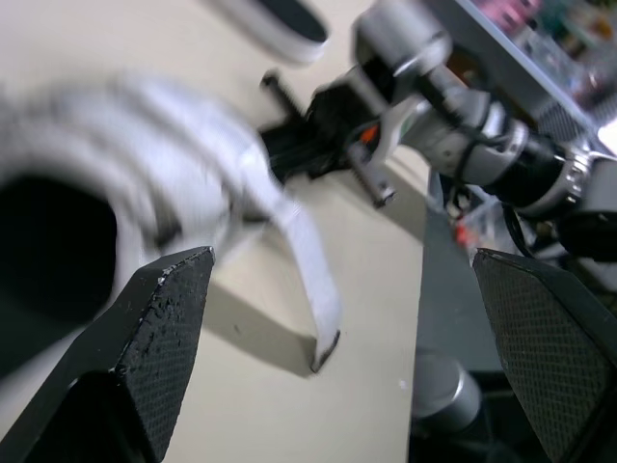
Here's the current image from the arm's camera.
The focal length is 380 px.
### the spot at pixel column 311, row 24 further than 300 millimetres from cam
yes

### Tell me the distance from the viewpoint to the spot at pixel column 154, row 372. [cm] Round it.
roughly 7 centimetres

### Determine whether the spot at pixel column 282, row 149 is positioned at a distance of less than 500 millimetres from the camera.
yes

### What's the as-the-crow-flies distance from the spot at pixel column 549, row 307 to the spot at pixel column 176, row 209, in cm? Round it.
roughly 12 centimetres

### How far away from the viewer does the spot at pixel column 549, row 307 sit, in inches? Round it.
roughly 3 inches

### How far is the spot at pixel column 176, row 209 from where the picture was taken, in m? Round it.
roughly 0.15 metres

